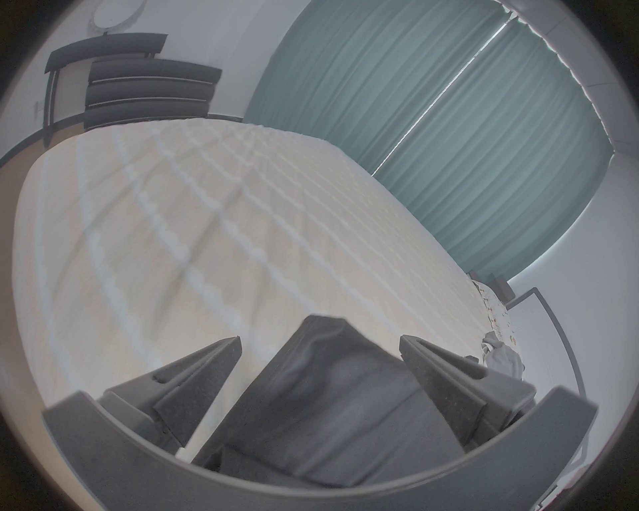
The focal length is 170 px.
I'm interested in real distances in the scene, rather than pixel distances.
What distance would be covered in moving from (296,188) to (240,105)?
7.311 ft

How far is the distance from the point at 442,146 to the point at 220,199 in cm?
161.8

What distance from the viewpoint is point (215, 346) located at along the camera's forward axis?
2.92 inches

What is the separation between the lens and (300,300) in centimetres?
20.6

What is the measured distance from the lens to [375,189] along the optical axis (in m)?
0.86

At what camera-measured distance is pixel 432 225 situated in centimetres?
137.0

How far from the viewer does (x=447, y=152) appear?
3.475 ft

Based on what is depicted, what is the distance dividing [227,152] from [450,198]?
1612 millimetres

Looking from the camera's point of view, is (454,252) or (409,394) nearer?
(409,394)

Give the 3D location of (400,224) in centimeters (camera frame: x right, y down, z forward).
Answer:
(34.5, -13.3, 68.4)

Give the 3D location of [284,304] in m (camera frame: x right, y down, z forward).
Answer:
(-0.039, 0.056, 0.192)

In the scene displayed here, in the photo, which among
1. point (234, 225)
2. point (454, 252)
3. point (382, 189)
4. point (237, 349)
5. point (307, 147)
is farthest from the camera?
point (454, 252)

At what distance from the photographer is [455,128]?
0.94 m

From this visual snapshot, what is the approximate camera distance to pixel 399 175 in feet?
4.33

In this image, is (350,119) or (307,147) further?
(350,119)

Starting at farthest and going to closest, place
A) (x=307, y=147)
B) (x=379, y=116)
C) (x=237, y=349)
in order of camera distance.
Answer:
(x=379, y=116)
(x=307, y=147)
(x=237, y=349)

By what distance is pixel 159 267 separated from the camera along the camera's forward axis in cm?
13.3

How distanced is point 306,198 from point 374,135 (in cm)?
137.4

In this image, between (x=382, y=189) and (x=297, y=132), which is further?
(x=297, y=132)

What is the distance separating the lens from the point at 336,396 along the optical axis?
0.475 ft

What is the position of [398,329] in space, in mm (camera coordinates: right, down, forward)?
(140, 130, 271)

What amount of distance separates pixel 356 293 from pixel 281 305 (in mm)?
131

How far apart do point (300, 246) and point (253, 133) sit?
457 mm
